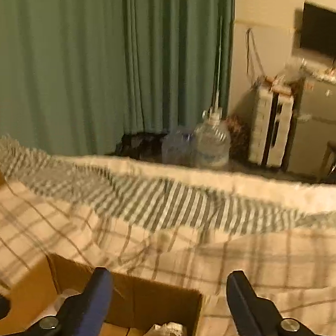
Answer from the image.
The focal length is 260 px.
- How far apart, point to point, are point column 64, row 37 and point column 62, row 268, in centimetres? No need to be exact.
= 143
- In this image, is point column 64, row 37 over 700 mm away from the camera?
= yep
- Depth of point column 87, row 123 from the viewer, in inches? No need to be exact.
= 68
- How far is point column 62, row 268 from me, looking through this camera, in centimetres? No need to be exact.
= 30
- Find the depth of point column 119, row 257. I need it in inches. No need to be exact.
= 16
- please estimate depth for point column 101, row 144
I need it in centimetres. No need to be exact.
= 197
